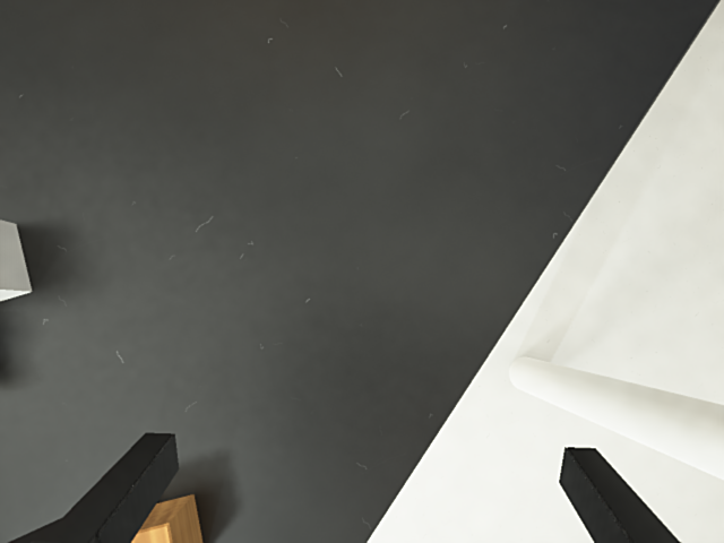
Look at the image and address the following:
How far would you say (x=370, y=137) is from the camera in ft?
0.809

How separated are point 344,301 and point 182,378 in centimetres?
10.2

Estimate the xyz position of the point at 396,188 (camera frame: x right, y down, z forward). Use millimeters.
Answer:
(21, -51, 244)

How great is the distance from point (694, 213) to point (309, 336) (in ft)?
4.489

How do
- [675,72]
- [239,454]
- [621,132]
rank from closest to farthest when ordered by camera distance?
1. [239,454]
2. [621,132]
3. [675,72]

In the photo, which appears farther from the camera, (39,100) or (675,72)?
(675,72)

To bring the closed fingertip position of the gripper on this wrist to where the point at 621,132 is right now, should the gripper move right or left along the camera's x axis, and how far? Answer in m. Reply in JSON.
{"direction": "right", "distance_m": 0.162}

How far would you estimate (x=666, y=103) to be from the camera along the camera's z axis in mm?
1189

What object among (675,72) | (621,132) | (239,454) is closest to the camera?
(239,454)

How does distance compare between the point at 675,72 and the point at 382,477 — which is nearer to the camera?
the point at 382,477

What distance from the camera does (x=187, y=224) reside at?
23.8 cm

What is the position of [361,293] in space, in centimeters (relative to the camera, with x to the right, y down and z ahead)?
(0.0, 1.3, 23.6)

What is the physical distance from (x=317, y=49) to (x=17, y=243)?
0.212 m

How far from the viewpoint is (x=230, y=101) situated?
24.6 cm

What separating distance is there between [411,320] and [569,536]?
117.4 cm

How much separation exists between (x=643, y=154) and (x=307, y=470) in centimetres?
135.1

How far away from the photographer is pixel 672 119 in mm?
1184

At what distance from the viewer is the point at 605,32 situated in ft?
0.849

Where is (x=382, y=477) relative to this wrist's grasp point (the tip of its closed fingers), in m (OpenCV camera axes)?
(0.010, 0.067, 0.120)

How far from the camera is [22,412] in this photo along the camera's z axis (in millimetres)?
224

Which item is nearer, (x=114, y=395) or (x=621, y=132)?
(x=114, y=395)

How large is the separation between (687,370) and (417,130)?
1.271 meters

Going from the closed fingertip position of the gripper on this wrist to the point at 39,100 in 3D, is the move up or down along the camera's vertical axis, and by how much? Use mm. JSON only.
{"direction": "up", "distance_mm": 153}

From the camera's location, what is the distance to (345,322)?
0.234 metres

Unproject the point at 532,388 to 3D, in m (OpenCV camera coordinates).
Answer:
(0.408, 0.281, 0.958)

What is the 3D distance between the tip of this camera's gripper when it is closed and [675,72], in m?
1.581

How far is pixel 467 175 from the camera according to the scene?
9.68 inches
